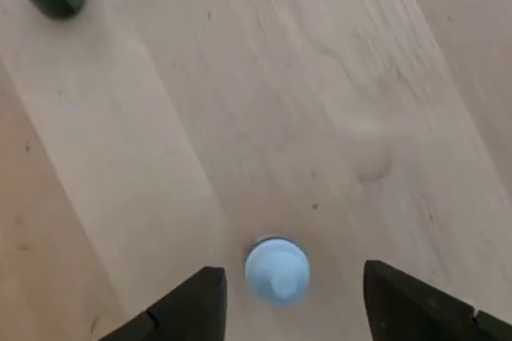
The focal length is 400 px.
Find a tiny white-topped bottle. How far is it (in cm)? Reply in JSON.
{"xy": [265, 273], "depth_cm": 10.2}
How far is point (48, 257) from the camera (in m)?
0.133
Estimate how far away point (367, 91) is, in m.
0.136
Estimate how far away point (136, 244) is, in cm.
13.4
